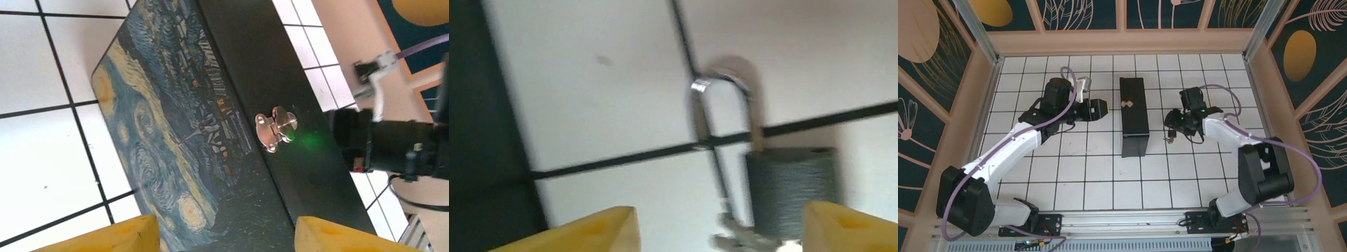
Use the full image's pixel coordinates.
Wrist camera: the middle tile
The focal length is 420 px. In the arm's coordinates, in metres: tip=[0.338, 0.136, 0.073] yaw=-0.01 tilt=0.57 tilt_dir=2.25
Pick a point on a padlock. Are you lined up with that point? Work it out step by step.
Padlock: at (791, 189)
Where the gripper would land: (773, 171)
Error right in the image ≈ 0.006 m
Error up in the image ≈ -0.006 m
Image right, in the arm's axes = (cos(yaw), sin(yaw)) = (cos(-0.01), sin(-0.01)) = (1.000, -0.010)
Image up, in the arm's axes = (-sin(yaw), cos(yaw)) = (0.010, 1.000)
Move = error right × image right + error up × image up = 0.006 × (1.000, -0.010) + (-0.006) × (0.010, 1.000) = (0.006, -0.006) m
New position = tip + move = (0.338, 0.136) + (0.006, -0.006) = (0.344, 0.130) m
Length of the move = √(0.006² + (-0.006)²) = 0.008 m
Lined up (within 0.02 m)? 0.008 < 0.02, so yes
